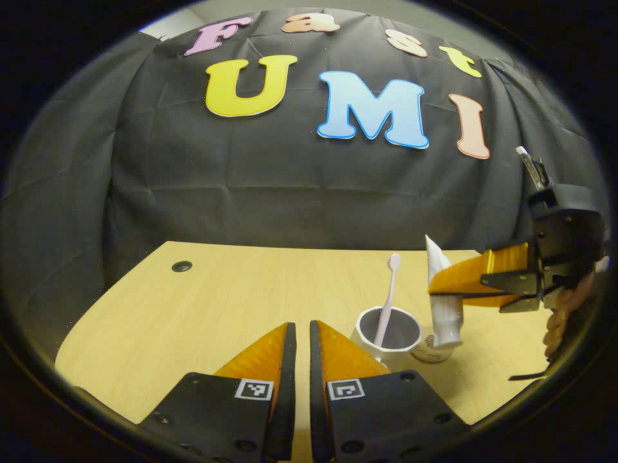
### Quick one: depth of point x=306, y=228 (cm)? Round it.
73 centimeters

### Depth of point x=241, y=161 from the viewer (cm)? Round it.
66 centimeters

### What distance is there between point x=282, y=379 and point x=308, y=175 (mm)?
681 millimeters

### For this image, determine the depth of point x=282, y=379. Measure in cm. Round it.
7 centimeters

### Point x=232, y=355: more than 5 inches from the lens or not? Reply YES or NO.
YES

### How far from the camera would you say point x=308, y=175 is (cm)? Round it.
68 centimeters

